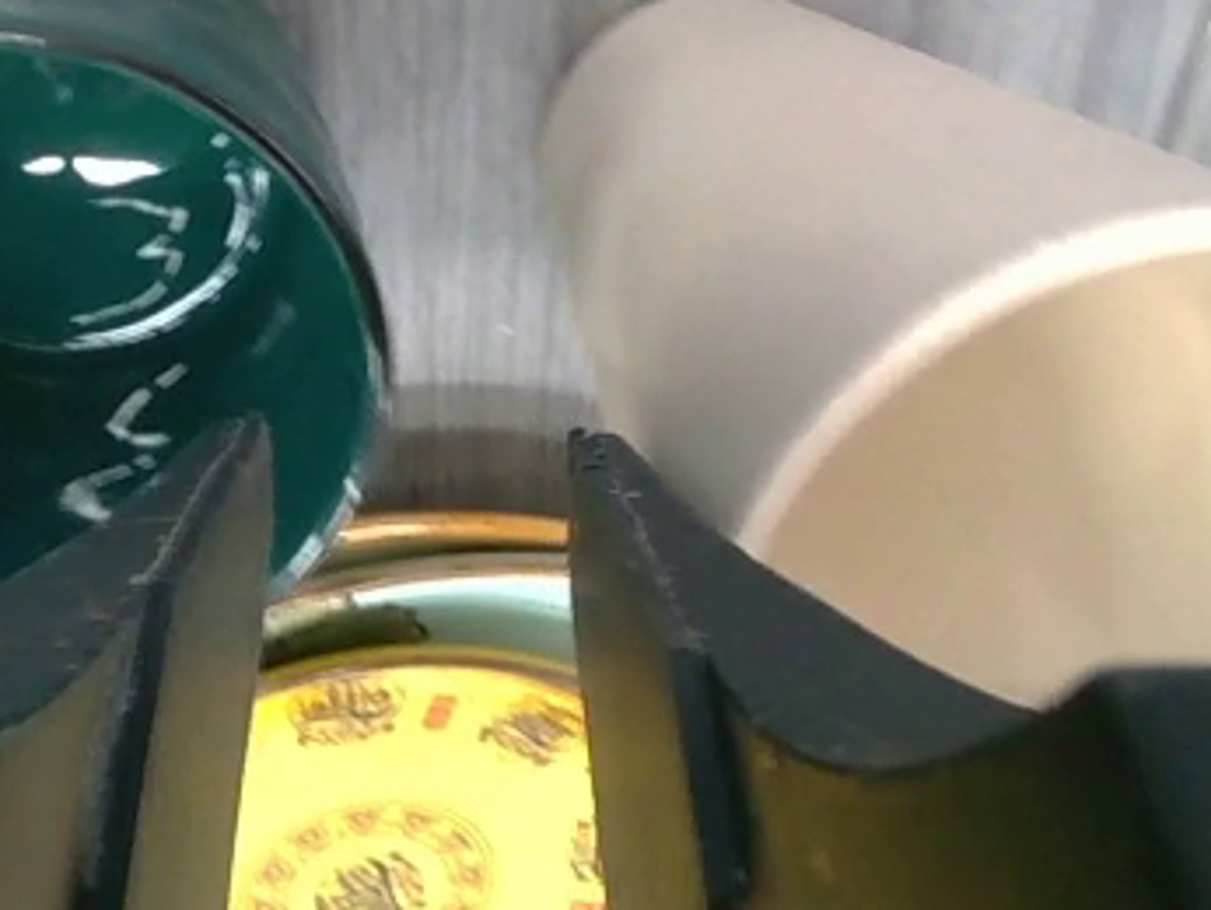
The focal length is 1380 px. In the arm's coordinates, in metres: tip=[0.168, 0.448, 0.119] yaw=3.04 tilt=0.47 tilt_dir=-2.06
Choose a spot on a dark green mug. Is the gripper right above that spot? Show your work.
Dark green mug: at (5, 225)
Spot straight below the gripper: (396, 386)
Gap right in the image ≈ -0.054 m
Gap up in the image ≈ -0.007 m (as if seen from straight overhead; perspective puts the point's pixel above the landing spot)
Image right, in the arm's axes = (cos(yaw), sin(yaw)) = (cos(3.04), sin(3.04)) = (-0.995, 0.101)
Image up, in the arm's axes = (-sin(yaw), cos(yaw)) = (-0.101, -0.995)
Move = gap right * image right + gap up * image up = -0.054 * (-0.995, 0.101) + (-0.007) * (-0.101, -0.995) = (0.054, 0.002) m
Target = tip + move = (0.168, 0.448) + (0.054, 0.002) = (0.222, 0.450) m
Distance to move = sqrt(0.054^2 + 0.002^2) = 0.054 m
Lined up (within 0.02 m)? 0.054 >= 0.02, so no
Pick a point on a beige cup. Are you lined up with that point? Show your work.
Beige cup: at (1072, 407)
Spot straight below the gripper: (396, 386)
Gap right in the image ≈ 0.089 m
Gap up in the image ≈ -0.011 m
Image right, in the arm's axes = (cos(yaw), sin(yaw)) = (cos(3.04), sin(3.04)) = (-0.995, 0.101)
Image up, in the arm's axes = (-sin(yaw), cos(yaw)) = (-0.101, -0.995)
Move = gap right * image right + gap up * image up = 0.089 * (-0.995, 0.101) + (-0.011) * (-0.101, -0.995) = (-0.087, 0.020) m
Target = tip + move = (0.168, 0.448) + (-0.087, 0.020) = (0.081, 0.468) m
Distance to move = sqrt((-0.087)^2 + 0.020^2) = 0.089 m
Lined up (within 0.02 m)? 0.089 >= 0.02, so no
